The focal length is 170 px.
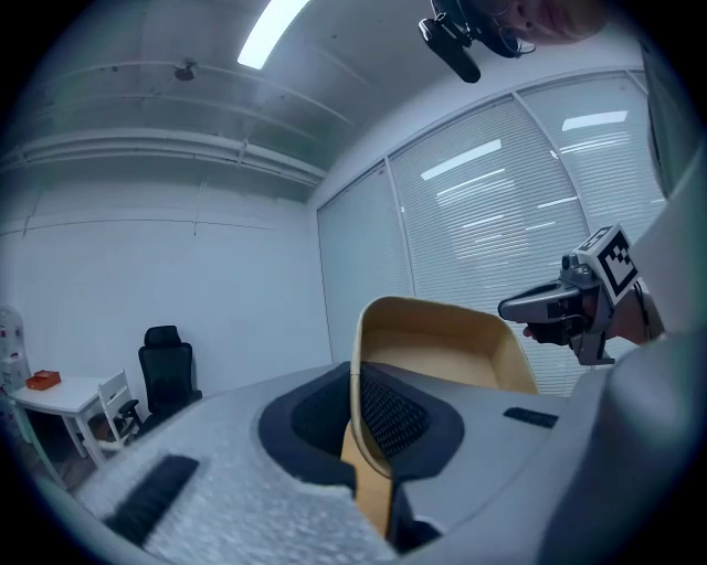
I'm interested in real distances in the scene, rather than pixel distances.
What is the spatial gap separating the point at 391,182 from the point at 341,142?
3.687ft

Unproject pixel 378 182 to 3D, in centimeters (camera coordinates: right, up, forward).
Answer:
(21.9, 88.0, 135.4)

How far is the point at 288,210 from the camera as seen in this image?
209.0 centimetres

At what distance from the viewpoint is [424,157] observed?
3.362 ft

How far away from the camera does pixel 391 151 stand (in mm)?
1188

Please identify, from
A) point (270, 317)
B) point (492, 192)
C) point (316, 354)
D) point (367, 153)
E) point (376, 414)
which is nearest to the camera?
point (376, 414)

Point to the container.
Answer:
(441, 349)

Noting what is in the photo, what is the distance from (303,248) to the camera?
83.87 inches

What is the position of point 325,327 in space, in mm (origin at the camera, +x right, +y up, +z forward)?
(-365, -596, 2071)

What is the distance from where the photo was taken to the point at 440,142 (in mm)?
923

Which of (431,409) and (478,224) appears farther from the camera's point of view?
(478,224)

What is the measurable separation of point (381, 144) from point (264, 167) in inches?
49.60

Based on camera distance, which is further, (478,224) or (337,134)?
(337,134)

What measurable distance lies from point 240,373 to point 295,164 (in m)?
2.337

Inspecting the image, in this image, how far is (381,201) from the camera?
1336 millimetres

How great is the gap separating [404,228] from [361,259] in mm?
494

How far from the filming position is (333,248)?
1.830 meters

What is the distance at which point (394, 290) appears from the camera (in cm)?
126.0
